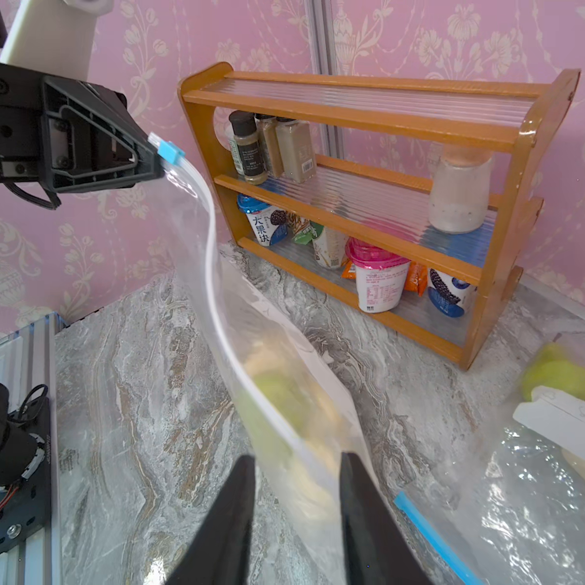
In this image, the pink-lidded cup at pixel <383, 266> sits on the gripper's right.
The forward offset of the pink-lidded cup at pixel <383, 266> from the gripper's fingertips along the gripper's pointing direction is 331 millimeters.
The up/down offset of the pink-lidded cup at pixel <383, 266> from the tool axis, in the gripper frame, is 81 millimeters down.
